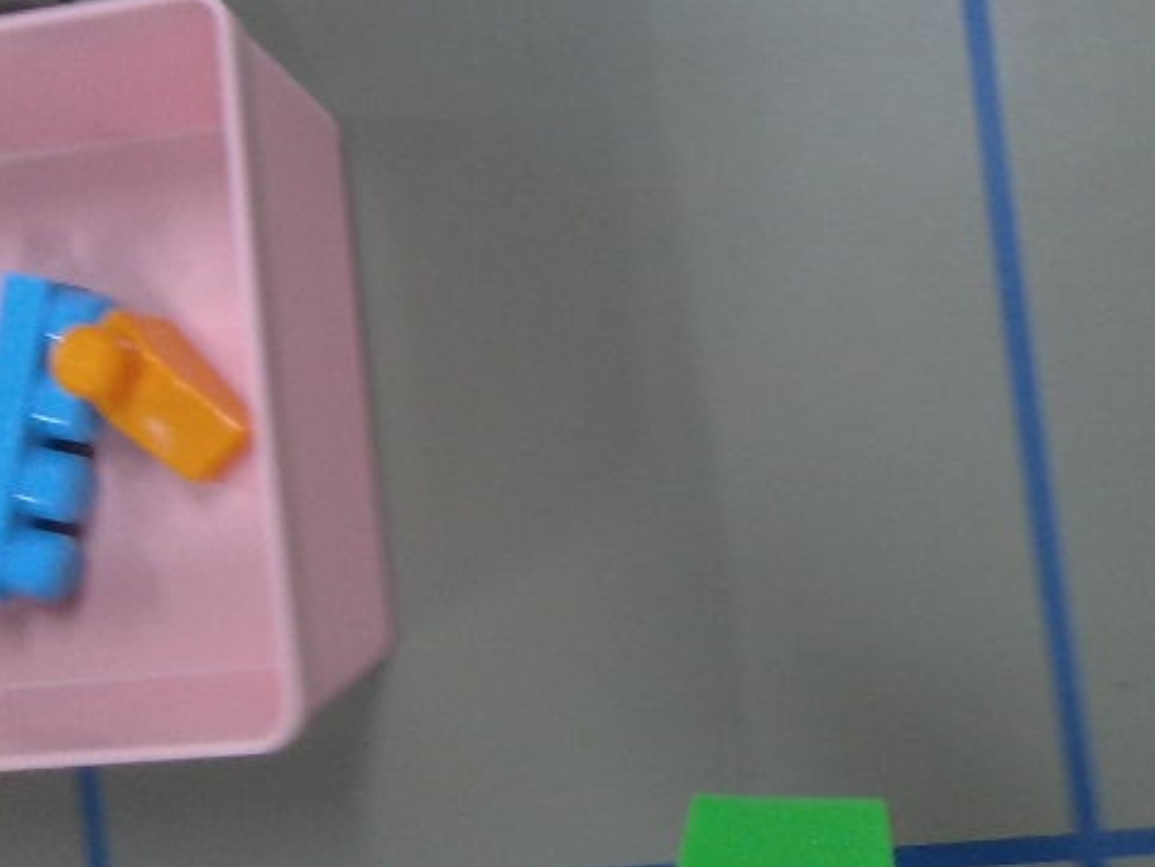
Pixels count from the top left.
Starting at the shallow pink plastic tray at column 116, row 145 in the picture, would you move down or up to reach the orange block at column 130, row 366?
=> down
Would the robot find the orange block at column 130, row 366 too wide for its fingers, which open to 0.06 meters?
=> No.
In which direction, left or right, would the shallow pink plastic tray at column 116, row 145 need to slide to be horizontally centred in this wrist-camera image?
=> right
